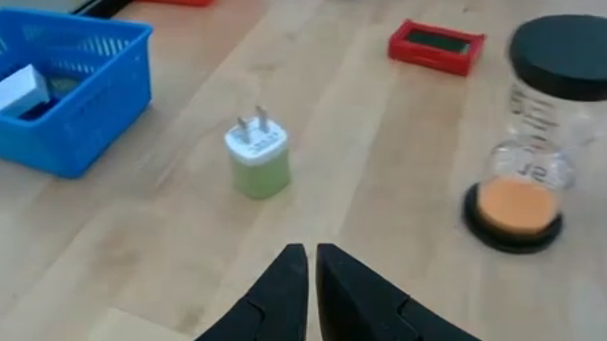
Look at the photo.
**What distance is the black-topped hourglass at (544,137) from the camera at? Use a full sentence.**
The camera is separated from the black-topped hourglass at (544,137) by 17.8 cm.

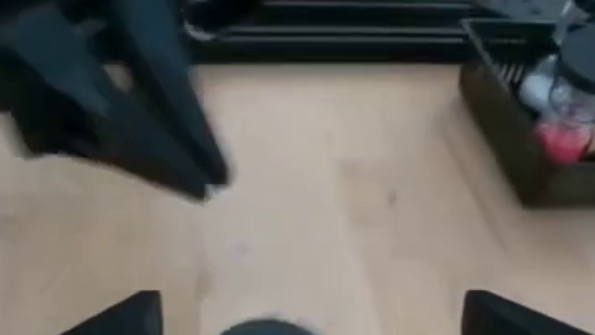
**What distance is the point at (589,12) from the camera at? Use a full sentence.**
The camera is separated from the point at (589,12) by 33.6 cm.

